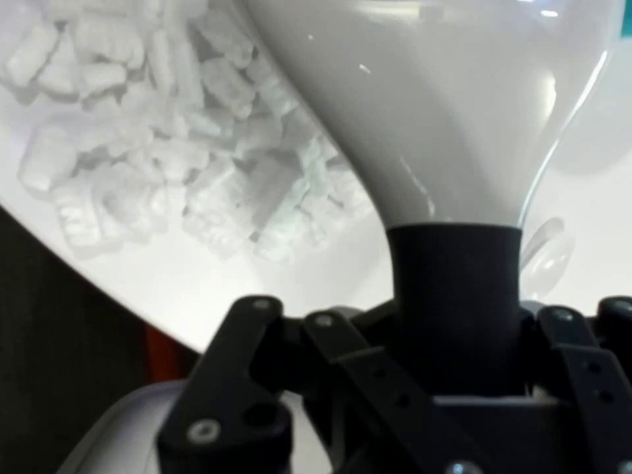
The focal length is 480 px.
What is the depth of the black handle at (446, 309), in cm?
13.0
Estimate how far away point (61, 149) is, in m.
0.22
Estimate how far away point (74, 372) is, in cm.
101.7
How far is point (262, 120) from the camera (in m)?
0.25
